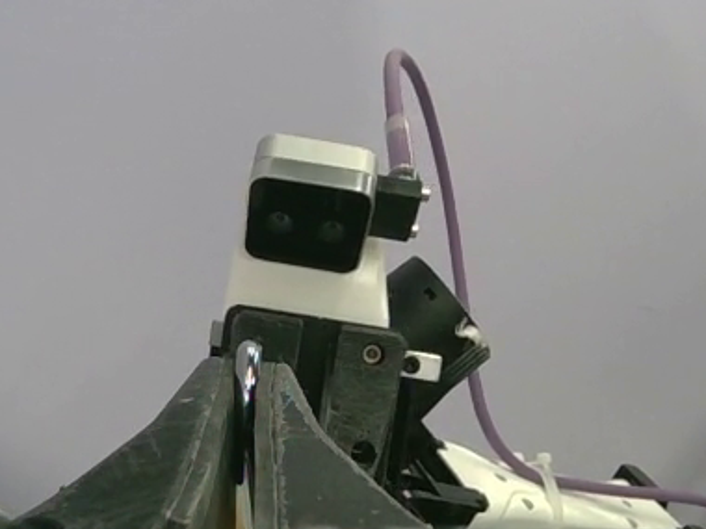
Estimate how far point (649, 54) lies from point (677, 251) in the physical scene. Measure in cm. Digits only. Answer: 20.7
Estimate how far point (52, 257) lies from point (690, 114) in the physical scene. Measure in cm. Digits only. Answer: 68.2
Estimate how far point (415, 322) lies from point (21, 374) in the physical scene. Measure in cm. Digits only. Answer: 67.1
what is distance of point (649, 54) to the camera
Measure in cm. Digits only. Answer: 84.1
